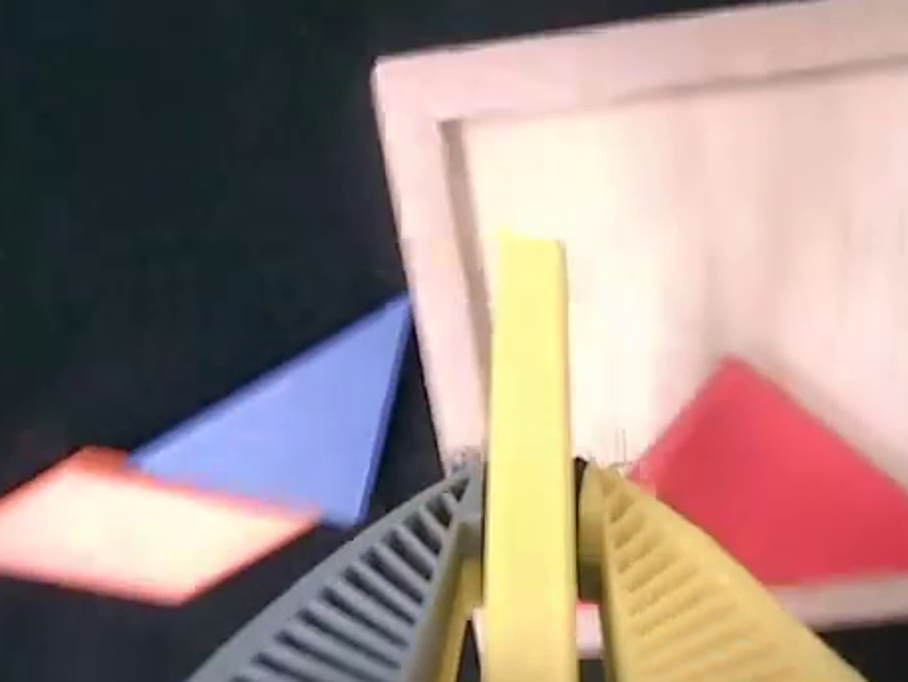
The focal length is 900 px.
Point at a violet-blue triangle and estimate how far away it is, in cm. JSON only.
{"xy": [308, 428], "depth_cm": 17.5}
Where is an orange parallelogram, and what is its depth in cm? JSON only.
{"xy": [110, 525], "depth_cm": 18.4}
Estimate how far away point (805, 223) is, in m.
0.162
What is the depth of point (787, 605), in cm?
18.8
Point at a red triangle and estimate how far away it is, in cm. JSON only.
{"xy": [775, 496], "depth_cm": 17.8}
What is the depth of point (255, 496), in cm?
17.9
